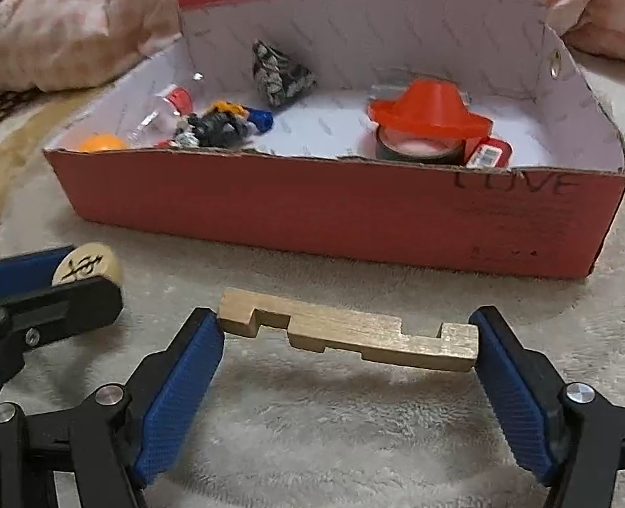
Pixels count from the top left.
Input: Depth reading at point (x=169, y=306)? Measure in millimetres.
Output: 163 mm
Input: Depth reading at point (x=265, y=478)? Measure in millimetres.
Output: 108 mm
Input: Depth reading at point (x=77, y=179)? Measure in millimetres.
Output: 187 mm
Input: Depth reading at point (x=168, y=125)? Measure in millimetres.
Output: 252 mm
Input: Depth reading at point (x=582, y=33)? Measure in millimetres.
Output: 280 mm
